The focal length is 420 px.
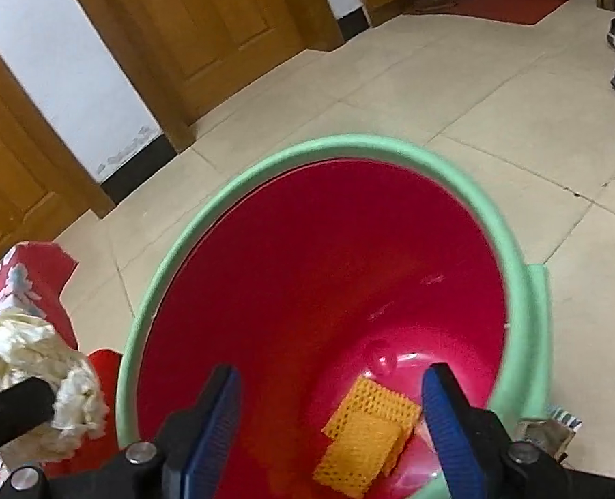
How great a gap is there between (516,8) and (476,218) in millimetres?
2024

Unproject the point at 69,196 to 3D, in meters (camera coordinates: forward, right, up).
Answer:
(1.745, -1.122, 0.257)

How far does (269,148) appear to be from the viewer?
1.46 metres

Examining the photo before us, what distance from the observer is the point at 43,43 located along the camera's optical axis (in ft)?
4.02

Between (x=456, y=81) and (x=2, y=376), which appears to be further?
(x=456, y=81)

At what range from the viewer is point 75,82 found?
1.38 metres

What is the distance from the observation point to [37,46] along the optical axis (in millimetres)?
1215

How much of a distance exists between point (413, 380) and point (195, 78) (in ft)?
6.05

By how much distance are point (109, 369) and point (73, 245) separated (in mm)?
1567

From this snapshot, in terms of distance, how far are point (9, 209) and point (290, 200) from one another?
1941 mm

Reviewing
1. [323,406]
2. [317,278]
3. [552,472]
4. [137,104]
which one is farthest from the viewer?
[137,104]

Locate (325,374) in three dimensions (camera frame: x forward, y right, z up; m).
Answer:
(0.410, 0.018, -0.126)

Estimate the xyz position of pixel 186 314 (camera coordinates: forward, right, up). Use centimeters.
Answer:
(29.4, -8.8, -4.7)

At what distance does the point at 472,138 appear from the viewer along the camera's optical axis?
1.07 m

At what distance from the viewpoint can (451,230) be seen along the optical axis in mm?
242

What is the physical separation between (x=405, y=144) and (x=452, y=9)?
2.07 m

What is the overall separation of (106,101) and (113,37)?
0.873 ft

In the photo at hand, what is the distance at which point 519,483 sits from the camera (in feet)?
0.21

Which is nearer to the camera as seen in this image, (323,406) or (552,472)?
(552,472)

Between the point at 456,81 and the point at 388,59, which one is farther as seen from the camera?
the point at 388,59

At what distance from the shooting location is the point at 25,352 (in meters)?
0.14

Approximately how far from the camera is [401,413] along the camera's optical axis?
366mm

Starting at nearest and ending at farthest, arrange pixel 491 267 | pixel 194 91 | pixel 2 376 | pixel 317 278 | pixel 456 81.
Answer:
pixel 2 376, pixel 491 267, pixel 317 278, pixel 456 81, pixel 194 91
